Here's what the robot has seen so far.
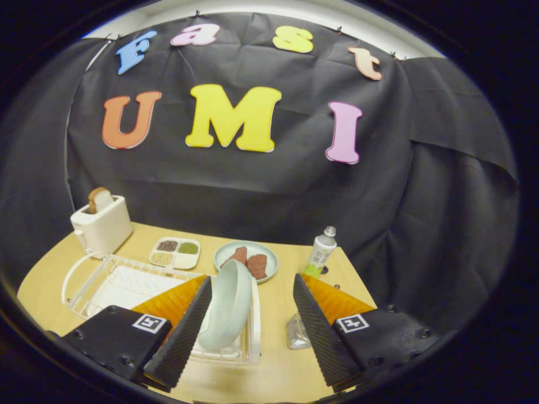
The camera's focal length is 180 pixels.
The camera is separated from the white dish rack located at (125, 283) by 30.3 cm.
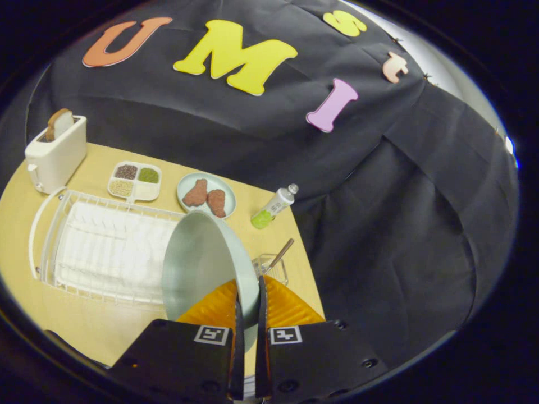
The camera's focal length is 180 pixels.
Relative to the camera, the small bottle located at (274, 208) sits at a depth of 55.4 cm.
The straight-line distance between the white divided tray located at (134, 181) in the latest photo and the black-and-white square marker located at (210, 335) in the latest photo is 56.8 cm.
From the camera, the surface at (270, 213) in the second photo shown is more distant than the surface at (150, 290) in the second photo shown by 29.2 cm.
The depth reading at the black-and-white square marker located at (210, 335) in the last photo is 5.6 cm.
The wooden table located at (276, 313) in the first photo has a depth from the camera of 36.1 cm.
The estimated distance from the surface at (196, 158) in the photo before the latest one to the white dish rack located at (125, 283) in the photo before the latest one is 54.1 cm.
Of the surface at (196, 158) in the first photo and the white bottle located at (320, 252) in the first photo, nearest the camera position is the white bottle located at (320, 252) in the first photo.
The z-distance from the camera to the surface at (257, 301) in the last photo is 10.7 cm.
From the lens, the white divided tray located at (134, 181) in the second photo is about 44.3 cm away.
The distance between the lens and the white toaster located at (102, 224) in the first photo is 34.9 cm.
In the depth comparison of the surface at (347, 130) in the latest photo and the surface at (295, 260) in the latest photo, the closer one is the surface at (295, 260) in the latest photo.
